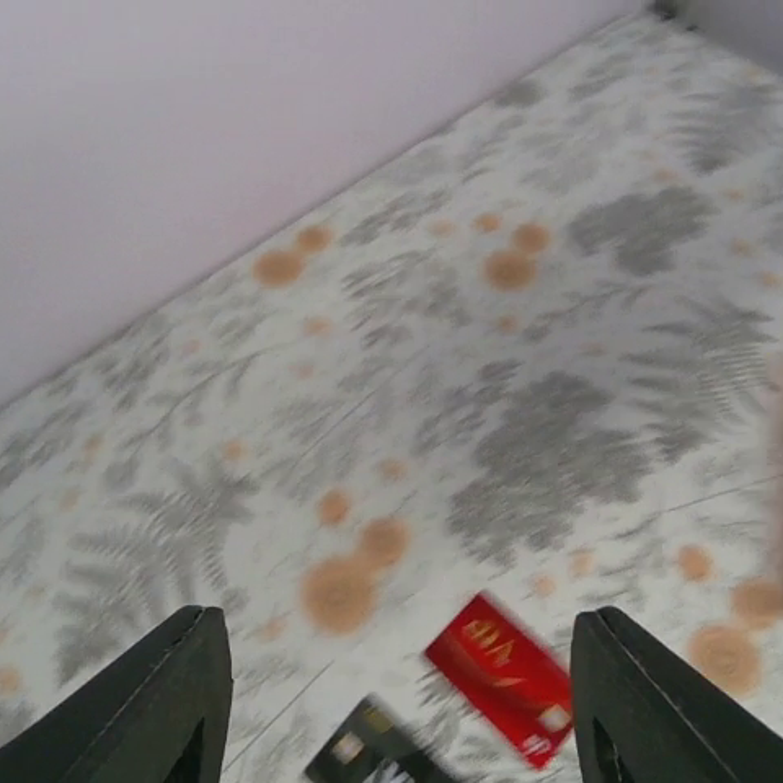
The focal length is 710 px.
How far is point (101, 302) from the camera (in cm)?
51.1
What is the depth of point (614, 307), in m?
0.528
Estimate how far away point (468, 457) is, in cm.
46.4
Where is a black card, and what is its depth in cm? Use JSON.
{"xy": [371, 754], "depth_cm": 37.2}
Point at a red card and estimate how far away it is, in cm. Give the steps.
Pixel: (491, 659)
Opposite edges: (453, 620), (567, 736)
Size in the image = √((567 − 453)² + (736 − 620)²) = 163 px
Real size ≈ 8.4 cm
Depth = focal length × real size ÷ size in the image = 710 × 8.4 ÷ 163 = 36.6 cm
